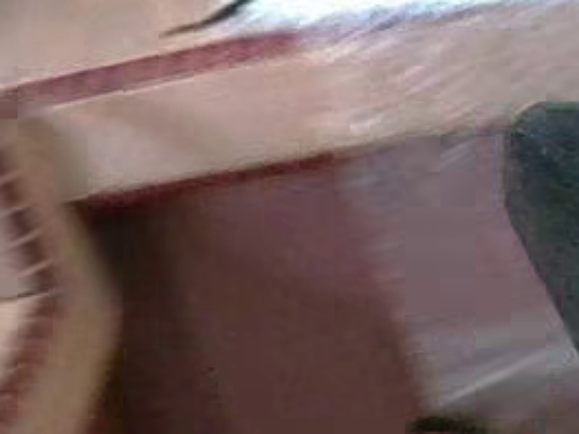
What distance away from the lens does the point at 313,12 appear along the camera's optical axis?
456 mm

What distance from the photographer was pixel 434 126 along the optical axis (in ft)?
1.546

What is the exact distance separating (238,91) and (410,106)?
0.094 m

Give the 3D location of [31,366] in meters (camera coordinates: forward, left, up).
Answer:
(0.480, 0.139, -0.080)

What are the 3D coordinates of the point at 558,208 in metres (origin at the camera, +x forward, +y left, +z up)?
(0.095, -0.028, 0.001)

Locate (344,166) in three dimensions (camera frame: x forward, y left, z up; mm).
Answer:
(490, -30, 29)

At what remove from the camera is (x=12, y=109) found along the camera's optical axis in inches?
19.76

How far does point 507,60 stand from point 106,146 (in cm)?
22.8

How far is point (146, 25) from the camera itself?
1.803 feet

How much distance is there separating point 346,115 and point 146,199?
0.479 feet

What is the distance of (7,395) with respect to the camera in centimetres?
45.6

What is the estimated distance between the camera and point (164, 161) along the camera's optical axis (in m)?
0.515

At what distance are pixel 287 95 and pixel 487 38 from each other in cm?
11.0

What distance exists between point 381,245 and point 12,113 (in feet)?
0.737

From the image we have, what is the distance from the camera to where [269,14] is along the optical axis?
469 mm

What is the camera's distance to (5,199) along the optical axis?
48.6 centimetres

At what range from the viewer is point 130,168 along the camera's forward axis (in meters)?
0.520
